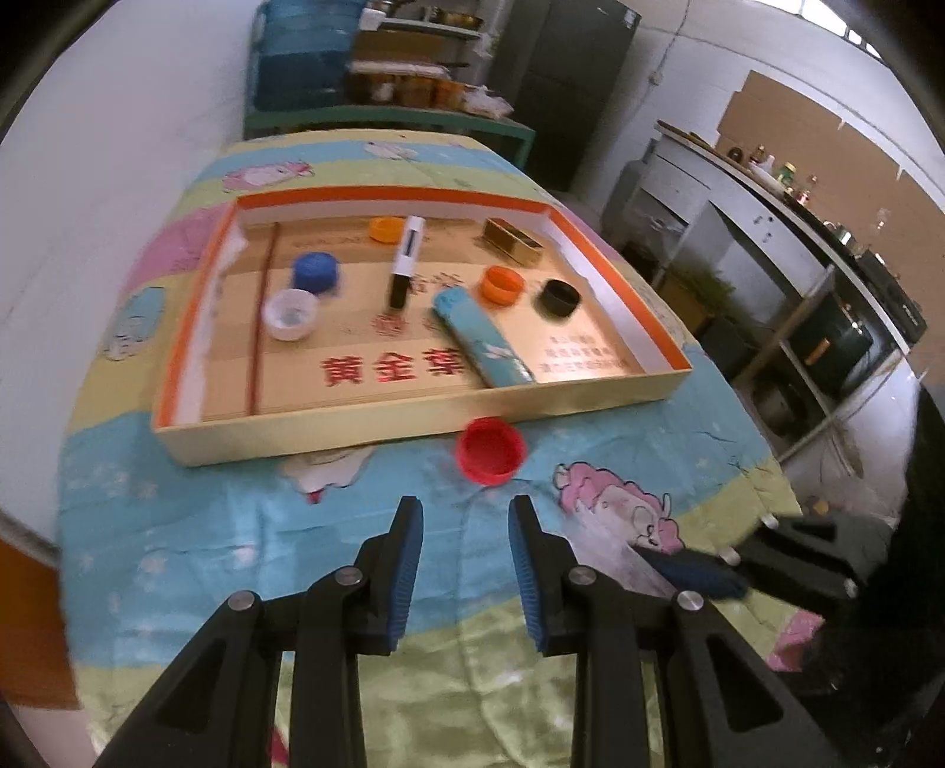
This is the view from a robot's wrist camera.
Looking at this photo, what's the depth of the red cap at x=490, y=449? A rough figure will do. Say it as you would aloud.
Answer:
seventeen centimetres
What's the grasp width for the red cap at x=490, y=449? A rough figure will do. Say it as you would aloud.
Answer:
three centimetres
